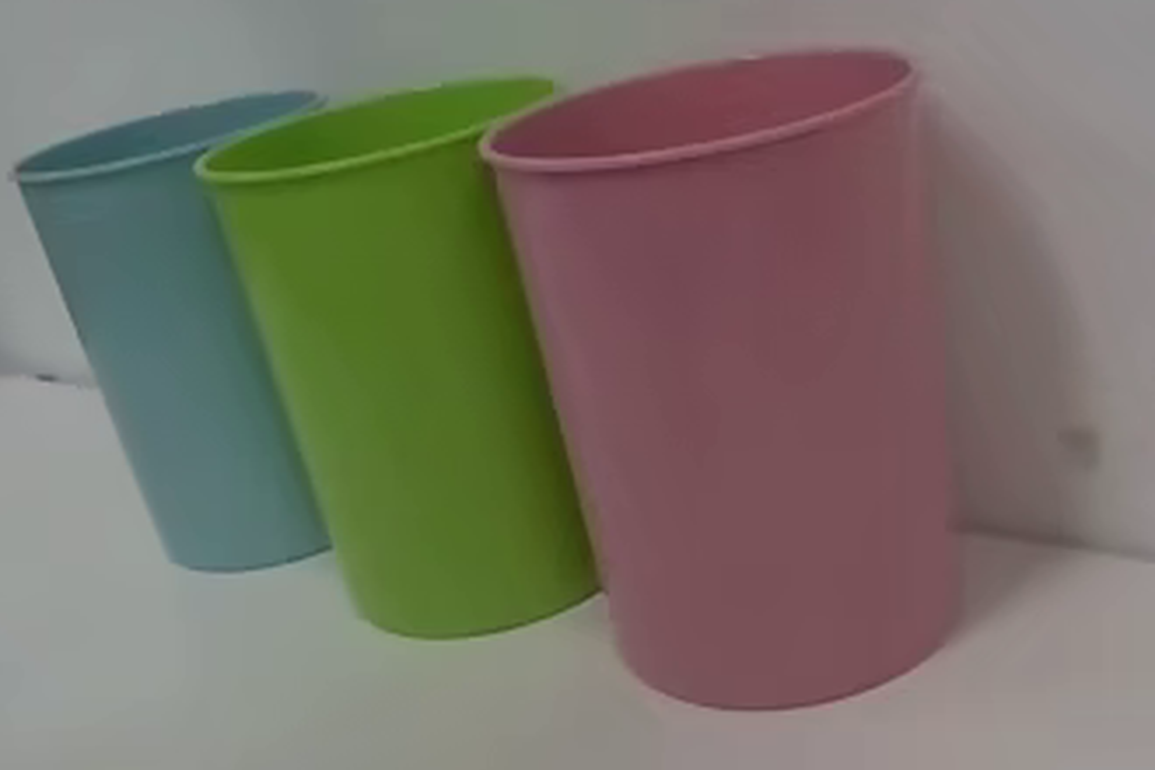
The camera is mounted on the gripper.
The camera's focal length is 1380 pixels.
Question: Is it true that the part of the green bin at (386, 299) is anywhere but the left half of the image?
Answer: no

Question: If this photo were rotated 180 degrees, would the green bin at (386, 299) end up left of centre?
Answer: no

